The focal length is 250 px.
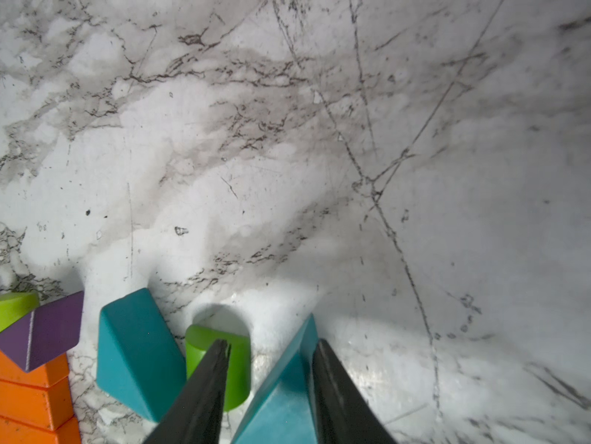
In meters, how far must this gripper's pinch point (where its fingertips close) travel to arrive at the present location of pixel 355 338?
0.040

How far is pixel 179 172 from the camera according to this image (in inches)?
5.02

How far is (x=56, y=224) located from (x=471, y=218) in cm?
23.7

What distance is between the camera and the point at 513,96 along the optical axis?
92mm

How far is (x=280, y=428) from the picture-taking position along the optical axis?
0.304ft

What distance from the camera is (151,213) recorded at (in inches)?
5.31

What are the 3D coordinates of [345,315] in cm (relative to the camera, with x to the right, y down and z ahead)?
(2.2, 3.9, 11.4)

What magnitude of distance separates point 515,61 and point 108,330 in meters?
0.195

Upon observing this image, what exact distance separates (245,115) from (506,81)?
99 mm

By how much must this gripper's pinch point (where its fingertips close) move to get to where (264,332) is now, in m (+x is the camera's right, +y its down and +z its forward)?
(-0.007, 0.003, 0.030)

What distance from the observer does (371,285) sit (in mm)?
110

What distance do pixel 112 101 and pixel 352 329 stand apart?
0.565 feet

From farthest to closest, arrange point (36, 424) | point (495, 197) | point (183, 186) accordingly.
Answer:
point (36, 424)
point (183, 186)
point (495, 197)

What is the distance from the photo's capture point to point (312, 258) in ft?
0.378

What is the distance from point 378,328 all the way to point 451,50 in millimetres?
103

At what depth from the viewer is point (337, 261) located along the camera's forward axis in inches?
4.43

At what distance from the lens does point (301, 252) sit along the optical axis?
11.6 centimetres

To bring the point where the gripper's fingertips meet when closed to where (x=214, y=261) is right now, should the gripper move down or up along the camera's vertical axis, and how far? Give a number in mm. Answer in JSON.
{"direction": "up", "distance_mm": 29}

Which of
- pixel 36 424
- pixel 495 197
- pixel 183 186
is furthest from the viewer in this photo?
pixel 36 424

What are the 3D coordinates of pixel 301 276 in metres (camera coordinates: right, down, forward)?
(0.002, 0.024, 0.117)

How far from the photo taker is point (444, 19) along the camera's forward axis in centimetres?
9.4

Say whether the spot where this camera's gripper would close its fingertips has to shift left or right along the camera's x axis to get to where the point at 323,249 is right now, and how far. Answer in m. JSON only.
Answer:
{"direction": "right", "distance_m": 0.021}

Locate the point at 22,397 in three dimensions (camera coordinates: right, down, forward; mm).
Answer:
(-199, 120, 164)

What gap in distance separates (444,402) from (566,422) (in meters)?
0.037

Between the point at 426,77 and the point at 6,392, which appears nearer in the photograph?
the point at 426,77

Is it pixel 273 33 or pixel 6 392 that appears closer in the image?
pixel 273 33
